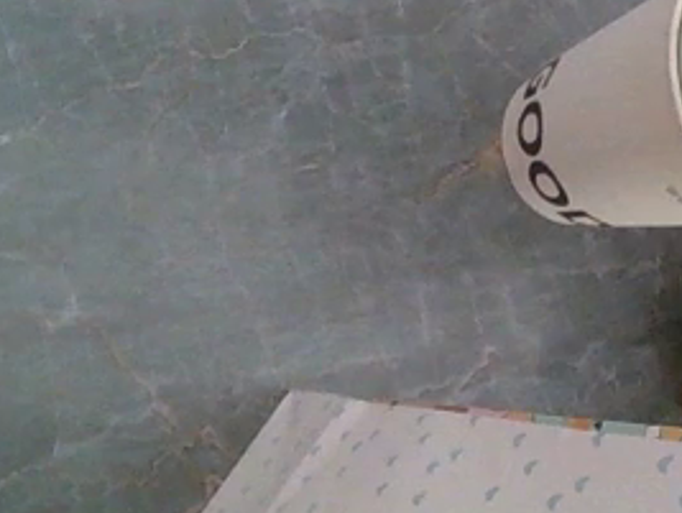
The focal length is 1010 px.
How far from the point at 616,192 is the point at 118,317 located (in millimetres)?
158

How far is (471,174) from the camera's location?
364 millimetres

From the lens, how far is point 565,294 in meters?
0.376

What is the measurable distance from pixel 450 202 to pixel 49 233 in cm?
13.4

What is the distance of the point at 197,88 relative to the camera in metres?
0.328

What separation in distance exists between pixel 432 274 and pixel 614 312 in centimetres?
8.1

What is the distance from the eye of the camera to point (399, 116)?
0.355 metres

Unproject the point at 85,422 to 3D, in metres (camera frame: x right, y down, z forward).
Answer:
(-0.072, 0.048, 0.307)

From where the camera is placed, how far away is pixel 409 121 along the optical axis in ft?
1.170

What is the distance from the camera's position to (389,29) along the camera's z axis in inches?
14.04

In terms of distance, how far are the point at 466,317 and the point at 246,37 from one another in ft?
0.399

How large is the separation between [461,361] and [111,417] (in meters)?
0.119

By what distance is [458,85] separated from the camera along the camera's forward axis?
1.199ft

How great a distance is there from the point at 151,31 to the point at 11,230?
0.074 metres

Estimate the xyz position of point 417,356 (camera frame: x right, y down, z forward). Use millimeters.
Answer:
(27, 35, 349)

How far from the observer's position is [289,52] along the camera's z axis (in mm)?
342

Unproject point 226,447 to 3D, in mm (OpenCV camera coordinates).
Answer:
(-34, 59, 322)

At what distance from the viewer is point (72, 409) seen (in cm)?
30.6
